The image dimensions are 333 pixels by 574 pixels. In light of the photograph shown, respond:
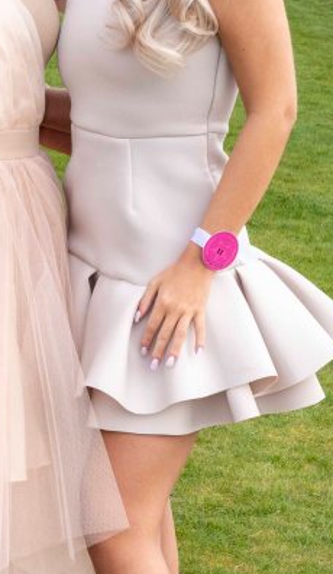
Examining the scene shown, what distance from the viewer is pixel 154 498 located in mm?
2847

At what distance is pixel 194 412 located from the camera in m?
2.83

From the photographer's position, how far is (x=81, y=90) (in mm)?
2821

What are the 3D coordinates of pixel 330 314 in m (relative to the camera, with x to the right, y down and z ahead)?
(0.30, 0.05, 2.97)

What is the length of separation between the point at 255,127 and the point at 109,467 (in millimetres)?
634

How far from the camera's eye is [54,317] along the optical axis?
9.33 feet

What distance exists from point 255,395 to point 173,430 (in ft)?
0.62

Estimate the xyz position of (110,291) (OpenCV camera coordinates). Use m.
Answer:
(-0.10, 0.01, 2.85)

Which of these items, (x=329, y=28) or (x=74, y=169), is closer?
(x=74, y=169)

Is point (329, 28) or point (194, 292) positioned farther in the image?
point (329, 28)

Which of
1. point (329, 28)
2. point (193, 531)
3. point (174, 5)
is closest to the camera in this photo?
point (174, 5)

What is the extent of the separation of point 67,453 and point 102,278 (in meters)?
0.32

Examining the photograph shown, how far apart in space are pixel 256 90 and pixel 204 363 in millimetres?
473

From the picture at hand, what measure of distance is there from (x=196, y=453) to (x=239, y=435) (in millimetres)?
238

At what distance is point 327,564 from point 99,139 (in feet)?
6.41

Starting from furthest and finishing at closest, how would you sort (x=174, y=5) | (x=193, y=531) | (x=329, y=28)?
(x=329, y=28) → (x=193, y=531) → (x=174, y=5)

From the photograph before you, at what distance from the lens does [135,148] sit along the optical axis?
9.15 ft

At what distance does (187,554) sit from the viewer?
14.5 feet

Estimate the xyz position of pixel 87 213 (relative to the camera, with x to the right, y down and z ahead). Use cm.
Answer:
(-14, -13, 288)

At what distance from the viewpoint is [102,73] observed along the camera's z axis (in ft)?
9.07

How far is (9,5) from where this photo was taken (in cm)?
291

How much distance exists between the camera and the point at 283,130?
273cm
